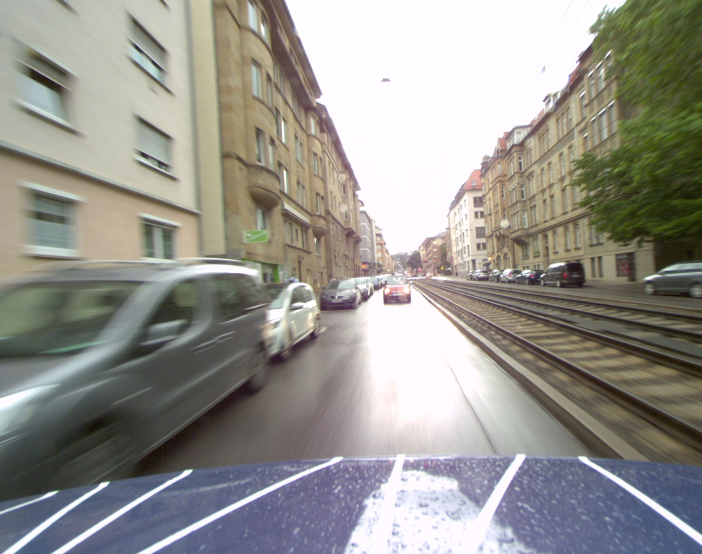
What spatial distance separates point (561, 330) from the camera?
7.89 m

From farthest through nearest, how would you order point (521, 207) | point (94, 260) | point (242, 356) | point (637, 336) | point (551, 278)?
1. point (521, 207)
2. point (551, 278)
3. point (94, 260)
4. point (637, 336)
5. point (242, 356)

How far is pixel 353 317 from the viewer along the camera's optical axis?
562 inches

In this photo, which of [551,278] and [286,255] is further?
[551,278]

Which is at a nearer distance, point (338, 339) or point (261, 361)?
point (261, 361)

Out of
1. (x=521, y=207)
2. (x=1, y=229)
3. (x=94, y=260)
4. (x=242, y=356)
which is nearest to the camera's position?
(x=242, y=356)

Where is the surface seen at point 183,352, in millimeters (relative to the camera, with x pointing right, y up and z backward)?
(-1514, -703, -3564)

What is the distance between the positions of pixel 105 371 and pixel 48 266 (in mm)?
6593

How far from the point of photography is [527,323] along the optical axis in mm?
9521

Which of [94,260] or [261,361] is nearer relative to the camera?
[261,361]

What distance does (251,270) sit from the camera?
16409 millimetres

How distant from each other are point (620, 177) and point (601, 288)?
6718mm

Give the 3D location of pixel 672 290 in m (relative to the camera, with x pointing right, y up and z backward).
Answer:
(13.55, -0.58, -13.12)

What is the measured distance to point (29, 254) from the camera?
7650mm

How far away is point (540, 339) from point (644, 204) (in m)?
13.5

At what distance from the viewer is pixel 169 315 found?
5776 millimetres

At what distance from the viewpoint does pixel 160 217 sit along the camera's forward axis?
36.8 feet

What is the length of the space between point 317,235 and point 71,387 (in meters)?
28.1

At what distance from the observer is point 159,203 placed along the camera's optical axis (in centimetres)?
1101

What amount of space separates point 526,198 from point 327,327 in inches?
1507

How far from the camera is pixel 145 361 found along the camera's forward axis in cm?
305

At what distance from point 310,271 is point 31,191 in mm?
19709

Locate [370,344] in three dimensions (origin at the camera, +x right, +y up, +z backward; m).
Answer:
(0.52, -1.62, -8.59)
